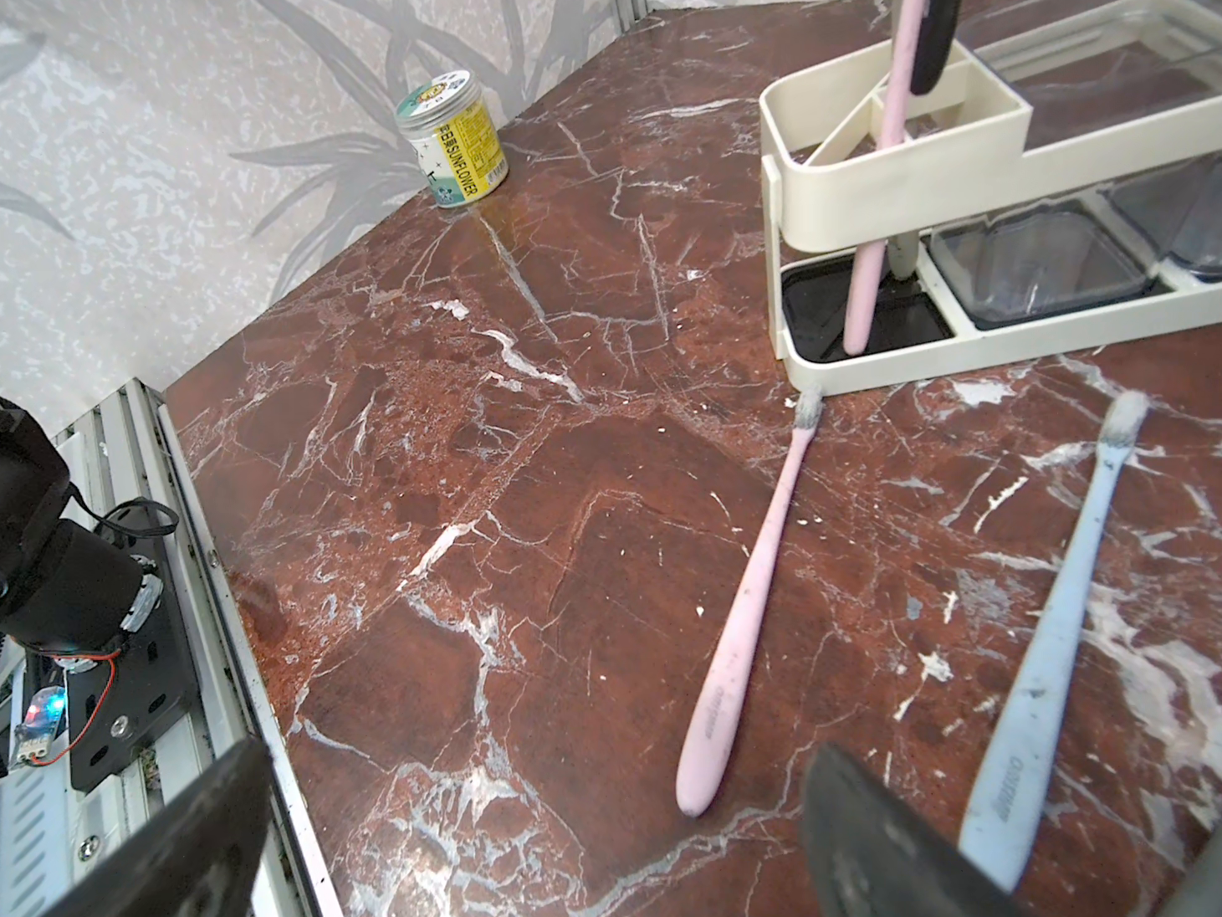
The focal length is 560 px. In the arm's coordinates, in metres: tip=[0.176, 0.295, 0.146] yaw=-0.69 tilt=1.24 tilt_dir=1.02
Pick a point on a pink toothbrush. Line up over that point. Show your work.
Pink toothbrush: at (708, 744)
Spot straight below the gripper: (680, 885)
Gap right in the image ≈ 0.018 m
Gap up in the image ≈ 0.037 m
Image right, in the arm's axes = (cos(yaw), sin(yaw)) = (cos(-0.69), sin(-0.69)) = (0.771, -0.637)
Image up, in the arm's axes = (-sin(yaw), cos(yaw)) = (0.637, 0.771)
Move = gap right × image right + gap up × image up = 0.018 × (0.771, -0.637) + 0.037 × (0.637, 0.771) = (0.037, 0.017) m
New position = tip + move = (0.176, 0.295) + (0.037, 0.017) = (0.213, 0.312) m
Distance to move = √(0.037² + 0.017²) = 0.041 m
Already lined up (within 0.02 m)? 0.041 ≥ 0.02, so no
